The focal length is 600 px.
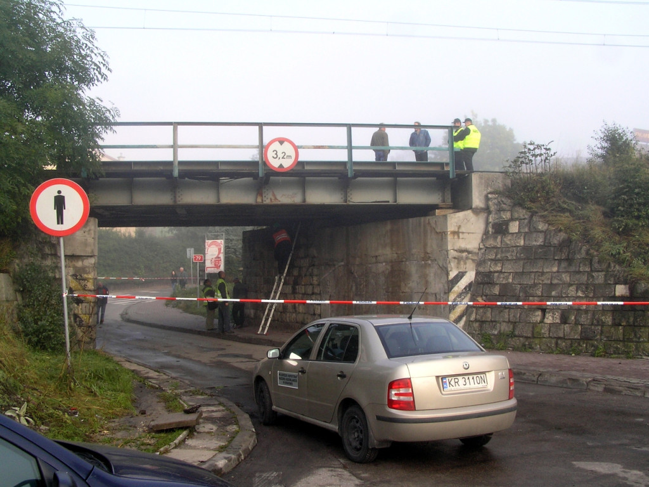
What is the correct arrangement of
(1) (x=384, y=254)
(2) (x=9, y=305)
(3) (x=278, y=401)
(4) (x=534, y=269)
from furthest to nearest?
(1) (x=384, y=254), (4) (x=534, y=269), (2) (x=9, y=305), (3) (x=278, y=401)

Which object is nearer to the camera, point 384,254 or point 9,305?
point 9,305

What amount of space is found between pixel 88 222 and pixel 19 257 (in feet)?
10.4

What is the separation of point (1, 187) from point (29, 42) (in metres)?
2.93

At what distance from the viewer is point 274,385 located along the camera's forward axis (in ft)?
24.2

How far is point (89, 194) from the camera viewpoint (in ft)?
48.8

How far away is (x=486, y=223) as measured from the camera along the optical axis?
15.2 meters

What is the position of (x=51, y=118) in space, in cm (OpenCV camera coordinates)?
(-525, -239, 1145)

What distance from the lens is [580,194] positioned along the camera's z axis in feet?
48.2

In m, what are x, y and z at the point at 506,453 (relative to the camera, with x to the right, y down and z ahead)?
(1.78, 2.06, 5.85)

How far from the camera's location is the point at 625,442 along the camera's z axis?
6090 mm

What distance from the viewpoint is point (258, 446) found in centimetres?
655

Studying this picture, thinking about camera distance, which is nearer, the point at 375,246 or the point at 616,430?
the point at 616,430

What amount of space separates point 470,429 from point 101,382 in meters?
4.99

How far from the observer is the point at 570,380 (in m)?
9.50

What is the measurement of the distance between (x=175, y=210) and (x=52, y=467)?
15.8 meters

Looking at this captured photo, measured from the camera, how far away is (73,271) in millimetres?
14547

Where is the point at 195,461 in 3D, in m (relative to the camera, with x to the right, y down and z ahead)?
(-1.16, 1.97, 5.38)

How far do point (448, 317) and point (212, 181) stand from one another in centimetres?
706

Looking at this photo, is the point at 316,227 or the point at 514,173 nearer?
the point at 514,173

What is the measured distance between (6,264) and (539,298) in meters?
11.2

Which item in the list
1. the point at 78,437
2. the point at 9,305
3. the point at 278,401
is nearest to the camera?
the point at 78,437

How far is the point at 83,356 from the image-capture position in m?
9.45
